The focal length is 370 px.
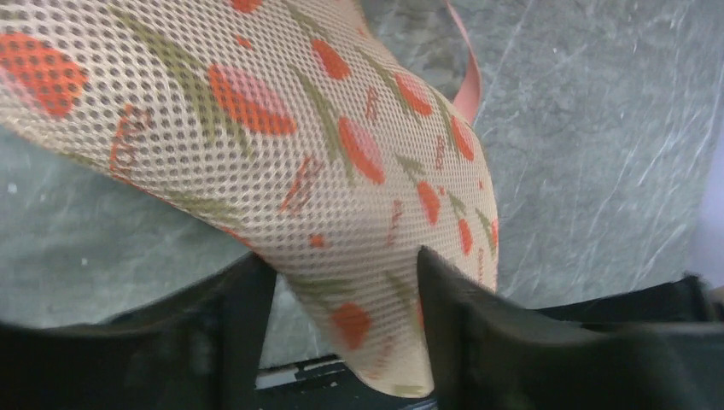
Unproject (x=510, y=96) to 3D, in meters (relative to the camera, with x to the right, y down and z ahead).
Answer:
(0.123, -0.092, 0.304)

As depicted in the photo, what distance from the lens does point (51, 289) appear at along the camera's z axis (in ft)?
0.59

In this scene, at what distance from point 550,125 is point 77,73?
350 mm

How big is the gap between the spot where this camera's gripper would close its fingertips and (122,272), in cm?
12.9

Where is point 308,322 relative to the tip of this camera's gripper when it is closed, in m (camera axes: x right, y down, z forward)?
(-0.030, 0.062, 0.104)

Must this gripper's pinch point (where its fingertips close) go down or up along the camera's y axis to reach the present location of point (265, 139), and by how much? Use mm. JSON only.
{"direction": "up", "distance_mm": 36}

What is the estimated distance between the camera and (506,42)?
291 millimetres

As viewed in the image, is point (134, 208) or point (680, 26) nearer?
point (134, 208)

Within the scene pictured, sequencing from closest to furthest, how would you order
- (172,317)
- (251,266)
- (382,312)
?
(172,317) → (251,266) → (382,312)

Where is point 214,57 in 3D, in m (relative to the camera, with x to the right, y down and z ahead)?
(-0.039, -0.040, 0.097)

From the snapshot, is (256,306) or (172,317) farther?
(256,306)

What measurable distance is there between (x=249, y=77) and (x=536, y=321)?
0.307ft

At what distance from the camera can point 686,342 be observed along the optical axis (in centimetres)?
3.3

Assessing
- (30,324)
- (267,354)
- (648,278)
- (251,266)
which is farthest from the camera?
(648,278)

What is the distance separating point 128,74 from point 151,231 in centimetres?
13.4

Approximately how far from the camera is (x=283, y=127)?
10.6 cm

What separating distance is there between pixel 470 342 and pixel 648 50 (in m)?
0.47

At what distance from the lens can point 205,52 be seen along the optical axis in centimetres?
9.5

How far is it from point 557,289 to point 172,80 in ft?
1.37

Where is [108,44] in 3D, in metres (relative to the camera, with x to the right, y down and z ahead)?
(-0.057, -0.036, 0.082)

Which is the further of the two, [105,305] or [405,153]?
[105,305]

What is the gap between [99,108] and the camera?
82 mm

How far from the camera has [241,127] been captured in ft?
0.32

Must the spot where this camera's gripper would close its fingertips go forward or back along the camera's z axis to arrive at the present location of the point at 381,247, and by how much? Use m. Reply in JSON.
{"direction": "back", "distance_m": 0.020}

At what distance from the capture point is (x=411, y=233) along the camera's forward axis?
0.14m

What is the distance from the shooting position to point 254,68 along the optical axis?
4.11 inches

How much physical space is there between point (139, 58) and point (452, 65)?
0.23 m
